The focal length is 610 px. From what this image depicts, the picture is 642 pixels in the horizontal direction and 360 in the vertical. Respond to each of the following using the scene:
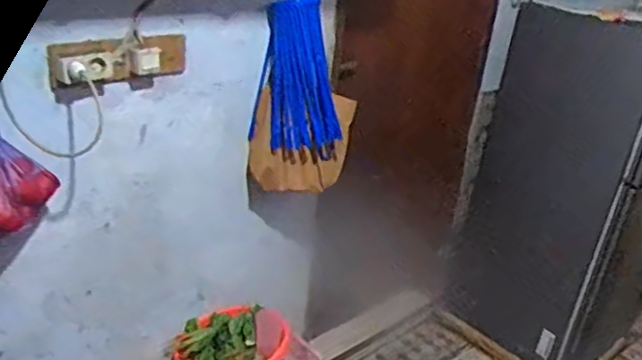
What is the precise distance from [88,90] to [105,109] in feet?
0.276

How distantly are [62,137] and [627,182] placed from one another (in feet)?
6.303

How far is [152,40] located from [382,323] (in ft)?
5.884

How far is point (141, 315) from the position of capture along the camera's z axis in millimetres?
1681

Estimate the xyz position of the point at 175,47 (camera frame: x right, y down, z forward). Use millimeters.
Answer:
(-344, -314, 1442)

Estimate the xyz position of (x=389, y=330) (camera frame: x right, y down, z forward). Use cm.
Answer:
(30.8, 67.4, 274.2)

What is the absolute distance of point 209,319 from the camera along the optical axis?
5.987 ft

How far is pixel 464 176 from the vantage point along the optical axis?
2838 millimetres

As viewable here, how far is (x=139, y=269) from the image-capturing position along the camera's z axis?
1.622 m

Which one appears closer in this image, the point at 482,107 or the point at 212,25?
the point at 212,25

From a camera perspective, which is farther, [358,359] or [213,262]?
[358,359]

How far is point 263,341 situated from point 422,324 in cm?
130.3

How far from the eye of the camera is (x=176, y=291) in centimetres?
174.4

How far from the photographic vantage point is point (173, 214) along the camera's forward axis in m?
1.641

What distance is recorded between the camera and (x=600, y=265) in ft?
7.719

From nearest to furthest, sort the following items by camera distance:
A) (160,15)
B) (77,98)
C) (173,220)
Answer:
(77,98) → (160,15) → (173,220)

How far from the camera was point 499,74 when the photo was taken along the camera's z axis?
104.26 inches

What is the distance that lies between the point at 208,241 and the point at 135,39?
684 millimetres

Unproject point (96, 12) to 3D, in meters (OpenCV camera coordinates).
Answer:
(-0.446, -0.332, 1.214)

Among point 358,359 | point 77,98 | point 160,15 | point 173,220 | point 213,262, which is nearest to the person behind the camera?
point 77,98

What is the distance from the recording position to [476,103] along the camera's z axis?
267.1cm

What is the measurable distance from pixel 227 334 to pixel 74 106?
874 millimetres
